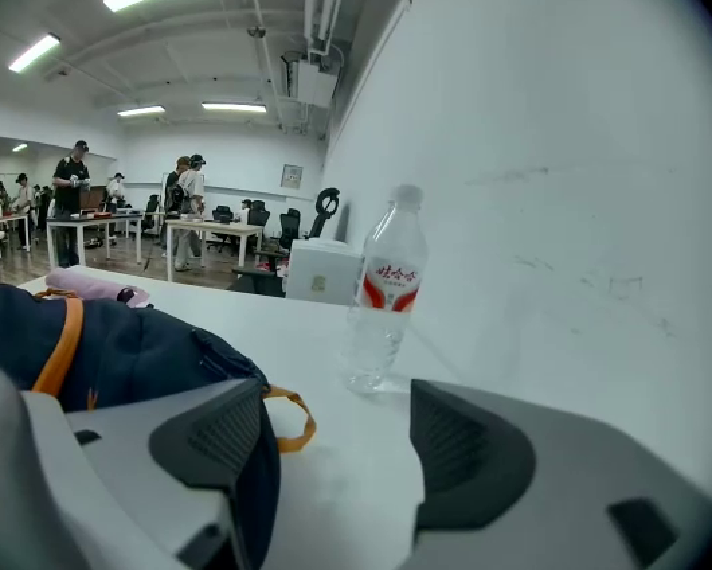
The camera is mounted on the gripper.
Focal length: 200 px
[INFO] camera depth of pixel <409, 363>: 0.3 meters
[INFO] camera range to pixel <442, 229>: 0.4 meters
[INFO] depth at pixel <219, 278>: 2.4 meters
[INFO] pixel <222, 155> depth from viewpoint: 3.5 meters
